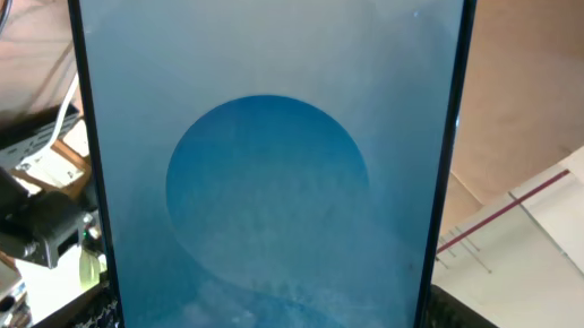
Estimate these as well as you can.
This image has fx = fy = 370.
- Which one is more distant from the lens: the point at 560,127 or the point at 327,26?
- The point at 560,127
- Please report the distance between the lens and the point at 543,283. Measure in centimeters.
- Around 235.3 cm
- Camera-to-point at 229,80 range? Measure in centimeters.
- Around 7.0 cm
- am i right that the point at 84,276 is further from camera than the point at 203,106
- Yep
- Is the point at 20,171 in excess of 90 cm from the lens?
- Nope
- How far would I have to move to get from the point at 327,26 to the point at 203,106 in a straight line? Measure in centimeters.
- Around 2.8 cm
